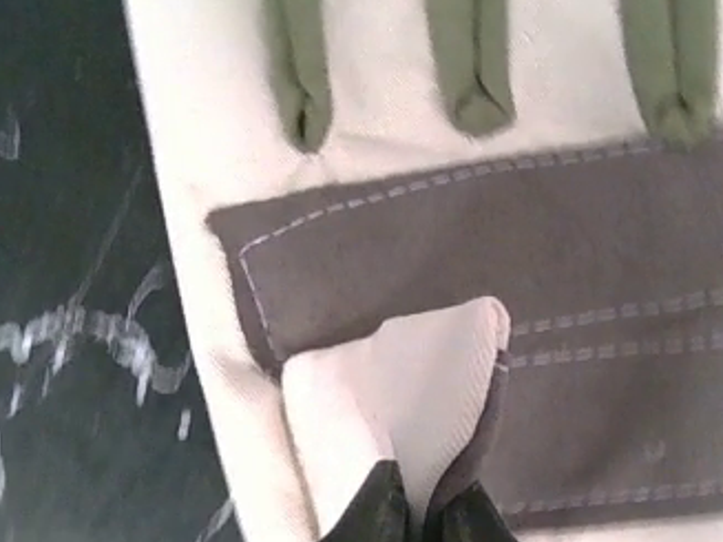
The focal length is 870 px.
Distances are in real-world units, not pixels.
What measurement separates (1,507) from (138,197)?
7.1 centimetres

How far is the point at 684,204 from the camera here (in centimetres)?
16.5

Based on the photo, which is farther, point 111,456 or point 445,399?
point 111,456

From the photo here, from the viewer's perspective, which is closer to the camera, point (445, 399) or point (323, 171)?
point (445, 399)

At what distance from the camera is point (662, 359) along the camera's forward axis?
0.16 meters

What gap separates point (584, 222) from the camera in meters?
0.17

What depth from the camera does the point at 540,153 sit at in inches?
6.72

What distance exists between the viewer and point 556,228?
6.63 inches

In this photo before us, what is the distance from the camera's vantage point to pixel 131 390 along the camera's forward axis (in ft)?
0.59

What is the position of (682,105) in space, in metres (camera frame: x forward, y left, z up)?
(0.166, -0.062, 0.032)

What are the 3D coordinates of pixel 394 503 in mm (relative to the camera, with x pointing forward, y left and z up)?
(120, -5, -33)

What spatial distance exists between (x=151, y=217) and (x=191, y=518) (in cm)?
6.3

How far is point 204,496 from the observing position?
0.18 meters

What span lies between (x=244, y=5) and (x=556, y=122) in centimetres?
6.3

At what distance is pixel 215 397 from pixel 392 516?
0.07 m

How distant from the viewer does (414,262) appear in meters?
0.17

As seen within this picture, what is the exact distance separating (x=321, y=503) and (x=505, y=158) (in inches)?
3.00

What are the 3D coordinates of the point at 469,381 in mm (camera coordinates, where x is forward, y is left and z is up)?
(143, -18, -19)

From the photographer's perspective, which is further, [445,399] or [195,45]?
[195,45]

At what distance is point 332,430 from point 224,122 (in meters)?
0.06

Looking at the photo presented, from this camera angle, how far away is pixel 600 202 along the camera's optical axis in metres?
0.17
